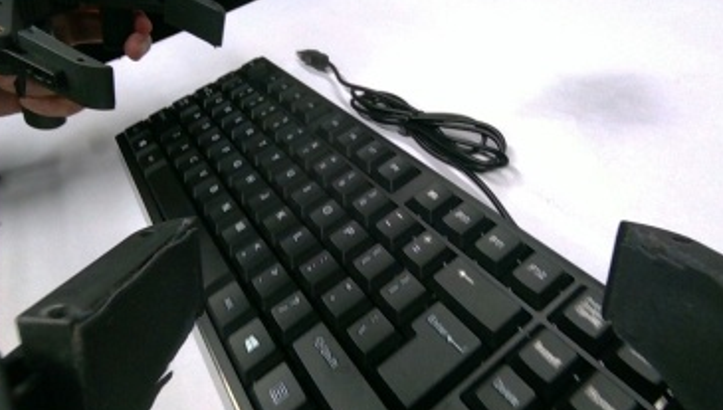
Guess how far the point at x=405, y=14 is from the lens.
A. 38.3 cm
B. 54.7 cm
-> A.
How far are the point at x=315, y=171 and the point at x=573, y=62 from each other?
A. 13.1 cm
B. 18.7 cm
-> B.
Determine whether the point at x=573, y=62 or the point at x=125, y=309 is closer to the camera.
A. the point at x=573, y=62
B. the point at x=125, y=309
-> B.
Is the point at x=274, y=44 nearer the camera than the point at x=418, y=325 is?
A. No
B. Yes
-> A.
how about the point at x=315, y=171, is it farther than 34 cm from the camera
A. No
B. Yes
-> A.
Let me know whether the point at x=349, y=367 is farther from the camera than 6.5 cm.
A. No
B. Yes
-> B.
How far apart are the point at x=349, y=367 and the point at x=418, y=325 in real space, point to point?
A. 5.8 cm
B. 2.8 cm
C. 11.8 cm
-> B.
